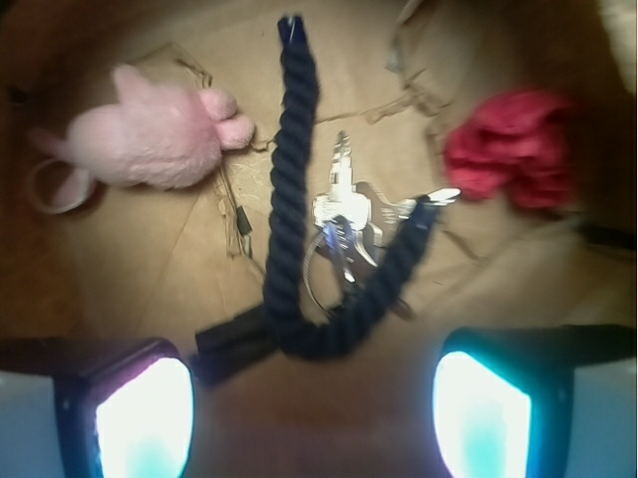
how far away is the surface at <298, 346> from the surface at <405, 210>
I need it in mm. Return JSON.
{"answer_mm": 85}
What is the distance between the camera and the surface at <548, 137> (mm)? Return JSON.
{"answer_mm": 122}
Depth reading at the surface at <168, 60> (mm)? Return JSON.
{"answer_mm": 163}
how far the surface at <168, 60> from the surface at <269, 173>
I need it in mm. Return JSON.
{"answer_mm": 79}
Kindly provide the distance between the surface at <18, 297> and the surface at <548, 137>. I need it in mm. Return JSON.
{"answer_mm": 234}
